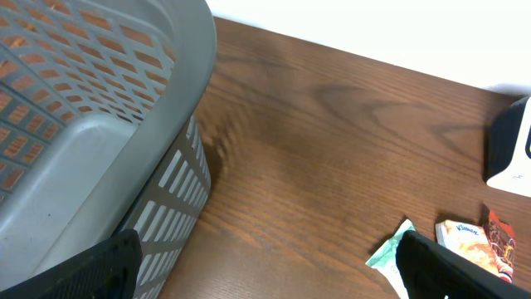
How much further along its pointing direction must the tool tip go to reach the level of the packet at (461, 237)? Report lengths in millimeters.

178 mm

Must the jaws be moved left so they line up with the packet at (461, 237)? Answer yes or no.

no

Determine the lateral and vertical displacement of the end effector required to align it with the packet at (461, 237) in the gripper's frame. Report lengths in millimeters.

right by 240 mm, then down by 169 mm

